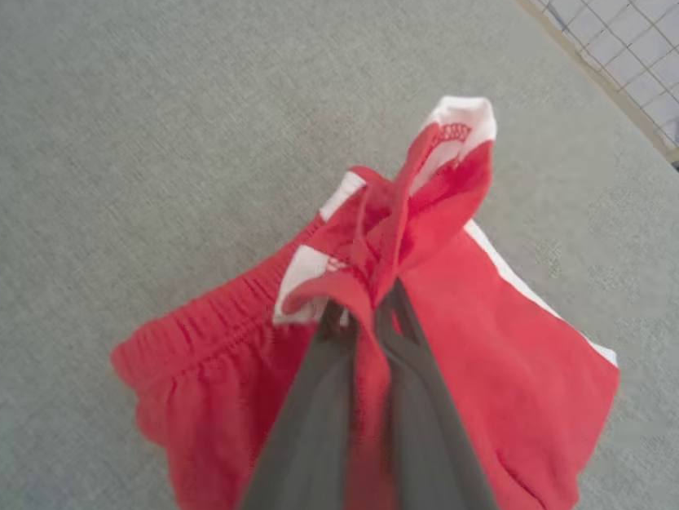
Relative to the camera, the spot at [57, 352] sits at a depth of 157 millimetres.
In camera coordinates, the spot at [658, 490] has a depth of 192 millimetres.
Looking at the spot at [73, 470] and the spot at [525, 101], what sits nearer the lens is the spot at [73, 470].
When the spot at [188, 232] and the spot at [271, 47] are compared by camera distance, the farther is the spot at [271, 47].
